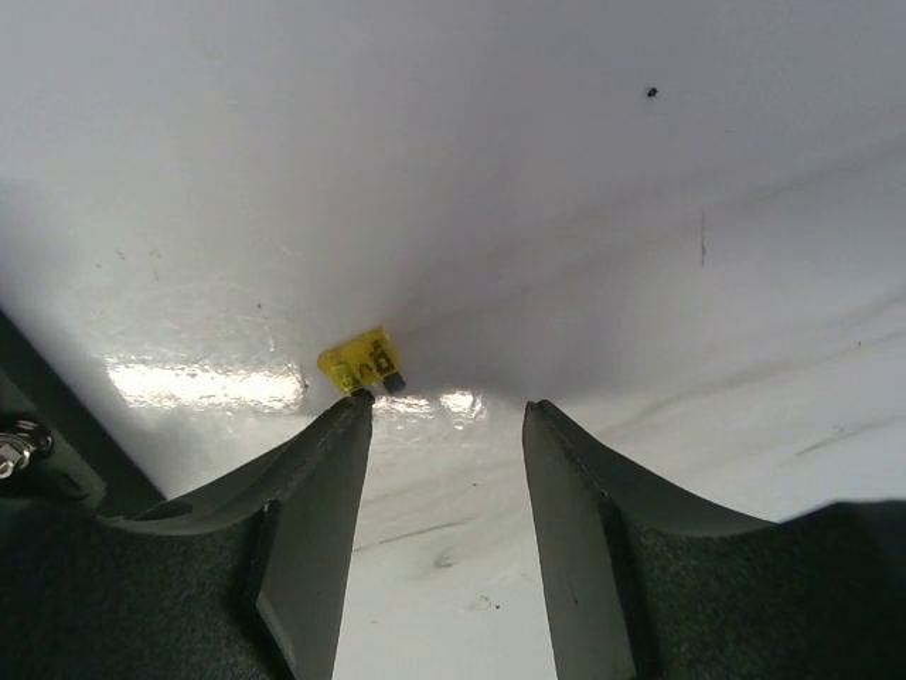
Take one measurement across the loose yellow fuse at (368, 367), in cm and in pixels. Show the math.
True size: about 1.8 cm
Edge pixels: (335, 383), (397, 354)
Size in the image = sqrt((397 - 335)^2 + (383 - 354)^2) = 68 px
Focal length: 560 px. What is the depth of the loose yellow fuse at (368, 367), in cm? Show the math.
Depth = focal length * true size / size in the image = 560 * 1.8 / 68 = 14.8 cm
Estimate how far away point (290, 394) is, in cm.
14.8
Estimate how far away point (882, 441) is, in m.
0.175
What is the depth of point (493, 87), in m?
0.122
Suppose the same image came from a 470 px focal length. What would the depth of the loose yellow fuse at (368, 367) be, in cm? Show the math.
Depth = focal length * true size / size in the image = 470 * 1.8 / 68 = 12.4 cm
